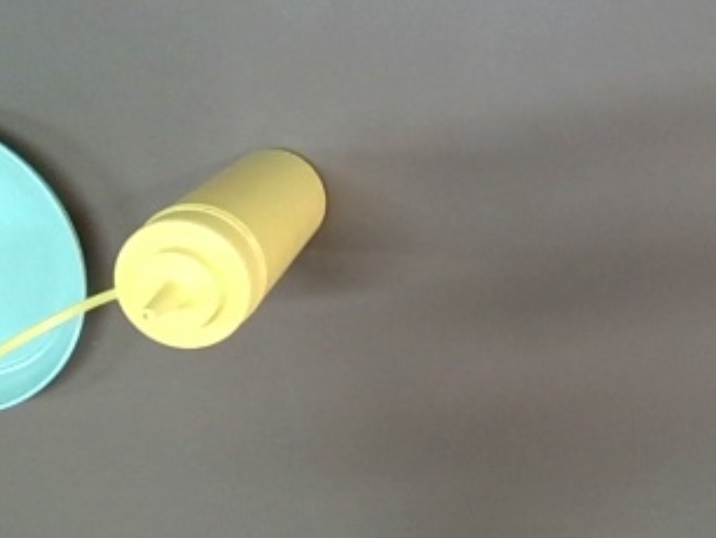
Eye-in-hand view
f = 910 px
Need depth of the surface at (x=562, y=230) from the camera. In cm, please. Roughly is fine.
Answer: Along the camera's viewing axis, the surface at (x=562, y=230) is 54cm out.
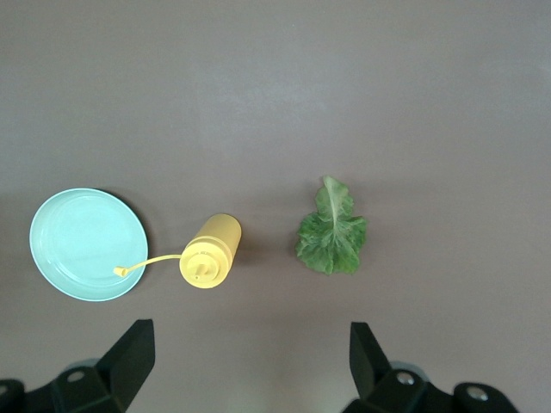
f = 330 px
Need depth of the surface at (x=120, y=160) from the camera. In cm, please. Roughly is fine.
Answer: Along the camera's viewing axis, the surface at (x=120, y=160) is 55cm out.
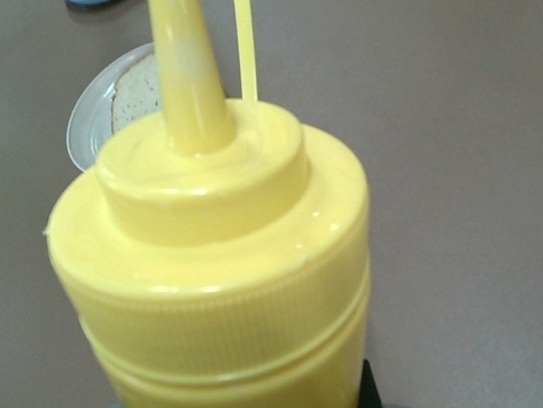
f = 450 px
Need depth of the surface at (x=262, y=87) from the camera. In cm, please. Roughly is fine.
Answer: Along the camera's viewing axis, the surface at (x=262, y=87) is 51cm out.
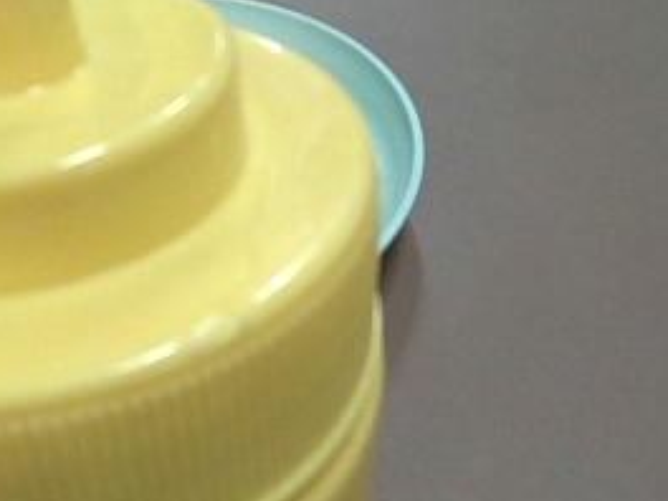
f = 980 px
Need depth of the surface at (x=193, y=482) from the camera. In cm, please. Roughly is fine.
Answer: Along the camera's viewing axis, the surface at (x=193, y=482) is 7cm out.
